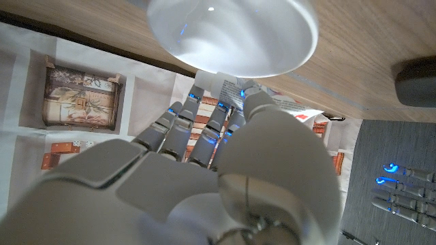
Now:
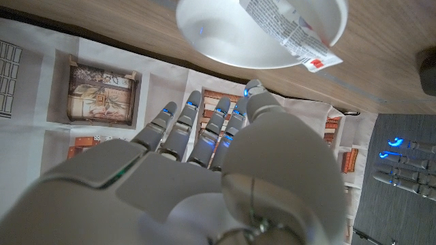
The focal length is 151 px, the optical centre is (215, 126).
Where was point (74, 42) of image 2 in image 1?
[51, 42]
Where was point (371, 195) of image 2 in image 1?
[357, 197]
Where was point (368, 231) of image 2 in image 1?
[354, 232]
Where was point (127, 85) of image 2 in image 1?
[110, 88]
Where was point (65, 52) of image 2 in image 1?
[40, 52]
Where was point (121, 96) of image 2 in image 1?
[104, 100]
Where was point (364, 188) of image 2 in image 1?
[350, 190]
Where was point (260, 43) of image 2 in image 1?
[241, 52]
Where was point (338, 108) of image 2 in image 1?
[325, 114]
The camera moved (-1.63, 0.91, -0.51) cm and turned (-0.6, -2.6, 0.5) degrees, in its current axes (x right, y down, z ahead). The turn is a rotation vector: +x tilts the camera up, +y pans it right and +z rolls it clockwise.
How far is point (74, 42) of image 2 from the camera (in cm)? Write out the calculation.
In image 1: (51, 42)
Lens distortion: small, but non-square pixels can throw off triangulation
Depth ~ 32.1 cm
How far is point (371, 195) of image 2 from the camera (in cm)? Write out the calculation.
In image 1: (357, 197)
Lens distortion: small, but non-square pixels can throw off triangulation
Depth ~ 138.3 cm
